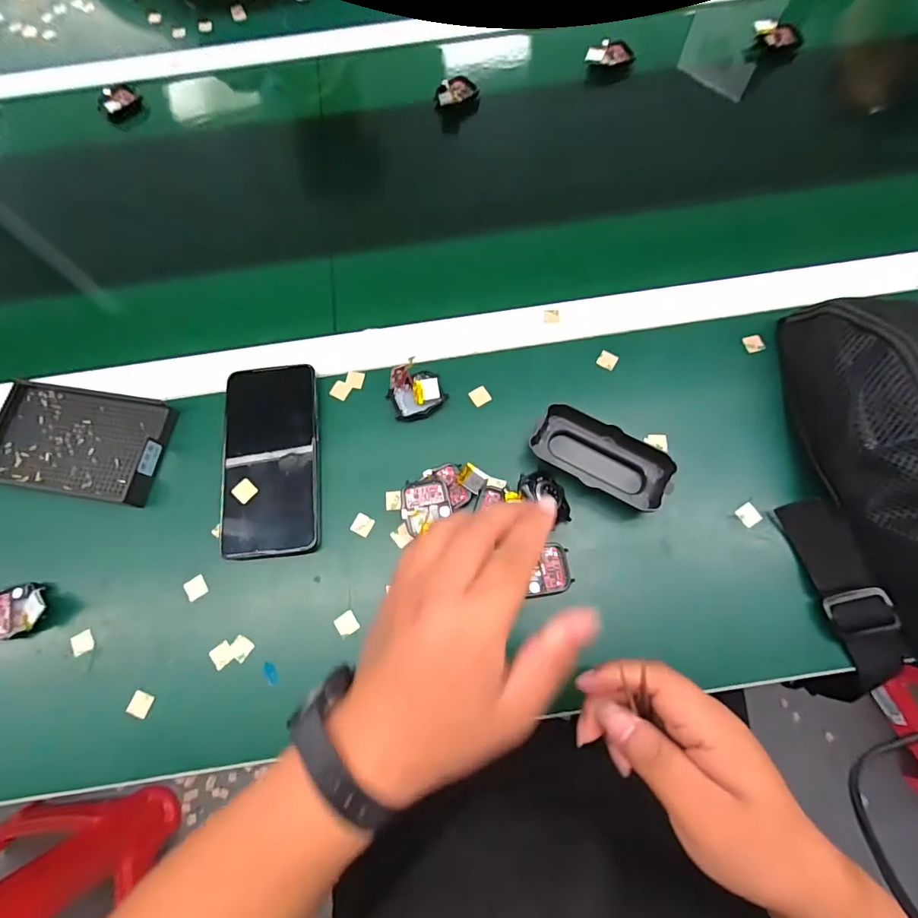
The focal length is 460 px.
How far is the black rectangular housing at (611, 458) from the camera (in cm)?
37.6
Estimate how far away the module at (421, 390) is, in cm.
39.3
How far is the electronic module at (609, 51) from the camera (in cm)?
54.3
